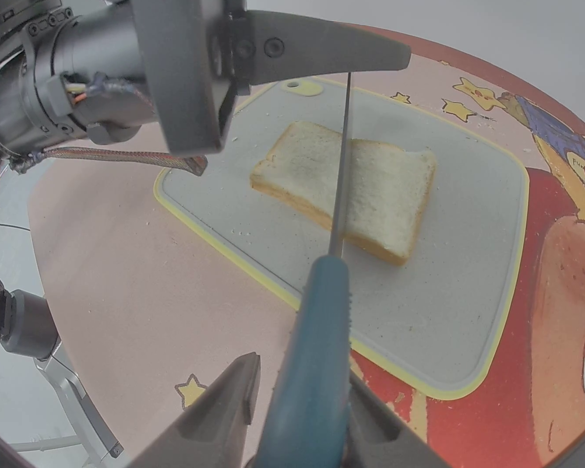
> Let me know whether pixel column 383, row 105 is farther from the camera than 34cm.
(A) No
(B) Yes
A
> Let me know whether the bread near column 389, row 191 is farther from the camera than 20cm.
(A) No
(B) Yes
A
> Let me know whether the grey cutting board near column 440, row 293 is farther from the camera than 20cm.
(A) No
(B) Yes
A
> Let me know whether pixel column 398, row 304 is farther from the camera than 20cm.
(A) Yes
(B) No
B
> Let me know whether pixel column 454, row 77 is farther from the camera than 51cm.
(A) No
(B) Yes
A
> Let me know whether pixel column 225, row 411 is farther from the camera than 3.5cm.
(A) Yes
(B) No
A
